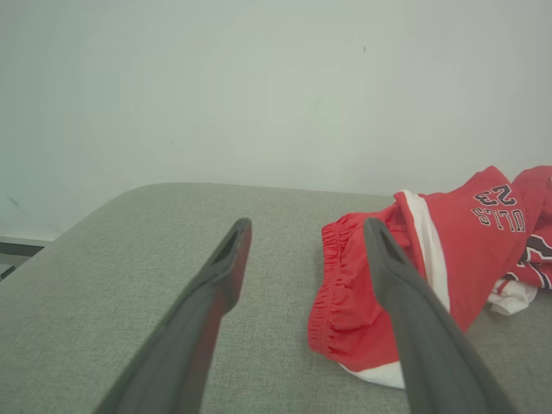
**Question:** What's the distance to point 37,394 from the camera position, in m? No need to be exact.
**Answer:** 0.20m

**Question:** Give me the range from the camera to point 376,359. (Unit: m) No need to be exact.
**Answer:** 0.19m

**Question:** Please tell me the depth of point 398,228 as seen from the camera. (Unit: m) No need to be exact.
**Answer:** 0.25m

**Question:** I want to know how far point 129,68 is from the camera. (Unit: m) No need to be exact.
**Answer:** 0.59m

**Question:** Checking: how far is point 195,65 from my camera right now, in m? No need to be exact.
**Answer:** 0.57m

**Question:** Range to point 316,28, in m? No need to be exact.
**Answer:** 0.52m

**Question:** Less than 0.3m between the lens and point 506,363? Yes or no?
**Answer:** yes

